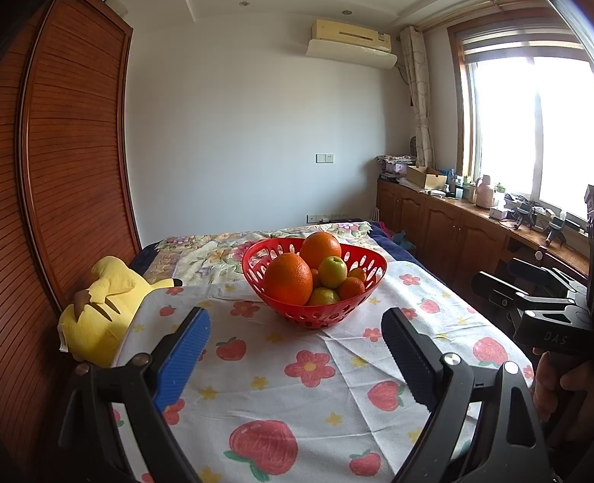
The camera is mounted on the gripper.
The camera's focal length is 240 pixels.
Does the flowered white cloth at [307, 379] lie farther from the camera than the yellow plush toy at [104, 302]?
no
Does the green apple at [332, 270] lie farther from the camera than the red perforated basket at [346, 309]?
yes
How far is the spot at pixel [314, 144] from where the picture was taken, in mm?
about 2065 millimetres
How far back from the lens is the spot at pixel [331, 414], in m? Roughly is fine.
about 0.23 metres
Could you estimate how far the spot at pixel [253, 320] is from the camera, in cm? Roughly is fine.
about 39 centimetres
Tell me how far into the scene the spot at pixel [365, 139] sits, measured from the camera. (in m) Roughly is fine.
about 2.13 metres
